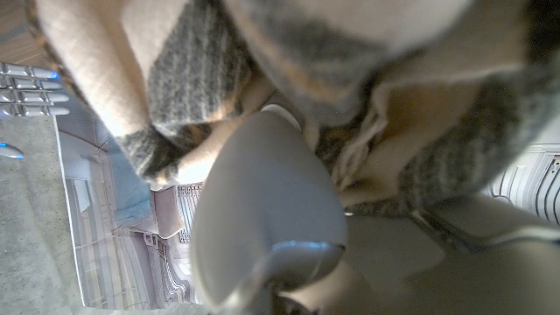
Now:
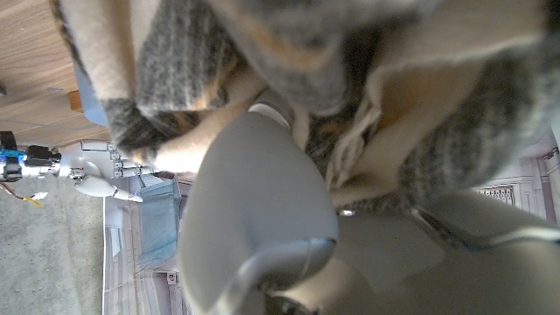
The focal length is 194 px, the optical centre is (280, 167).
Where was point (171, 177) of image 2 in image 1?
hidden
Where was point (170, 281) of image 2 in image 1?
[147, 242]
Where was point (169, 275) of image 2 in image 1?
[145, 235]
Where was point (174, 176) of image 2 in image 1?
hidden
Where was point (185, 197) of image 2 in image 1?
hidden
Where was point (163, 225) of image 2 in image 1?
[134, 180]
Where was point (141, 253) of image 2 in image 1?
[116, 209]
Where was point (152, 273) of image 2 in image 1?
[129, 232]
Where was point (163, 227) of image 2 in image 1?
[135, 183]
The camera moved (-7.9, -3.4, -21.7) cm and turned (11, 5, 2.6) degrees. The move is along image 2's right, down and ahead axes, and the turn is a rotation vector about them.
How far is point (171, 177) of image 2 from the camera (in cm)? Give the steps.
Match in image 1: hidden, so can't triangulate
Depth ≈ 87.8 cm
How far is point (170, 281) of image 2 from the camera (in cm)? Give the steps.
Match in image 1: (147, 242)
Lens distortion: small, but non-square pixels can throw off triangulation
Depth ≈ 86.5 cm
